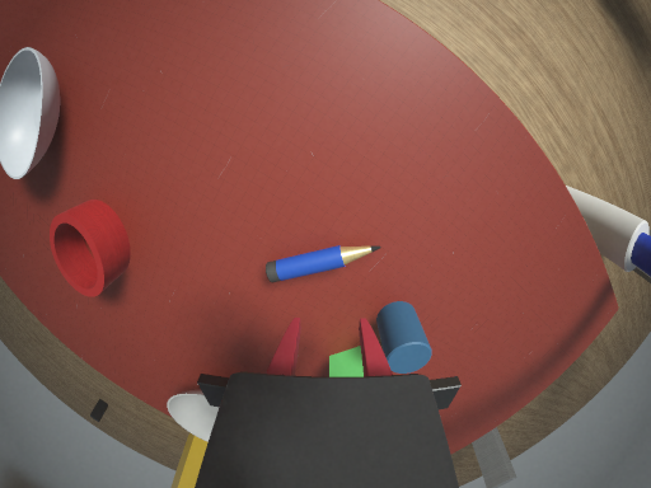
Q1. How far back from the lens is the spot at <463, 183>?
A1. about 20.8 centimeters

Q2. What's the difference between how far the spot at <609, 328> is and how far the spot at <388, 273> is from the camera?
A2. about 102.7 centimeters

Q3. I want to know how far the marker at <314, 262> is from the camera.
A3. about 21.9 centimeters

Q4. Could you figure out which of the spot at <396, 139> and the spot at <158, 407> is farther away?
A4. the spot at <158, 407>

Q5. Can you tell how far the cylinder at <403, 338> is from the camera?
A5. about 20.8 centimeters

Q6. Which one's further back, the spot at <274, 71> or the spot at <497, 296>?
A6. the spot at <497, 296>

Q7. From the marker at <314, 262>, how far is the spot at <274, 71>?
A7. about 15.8 centimeters

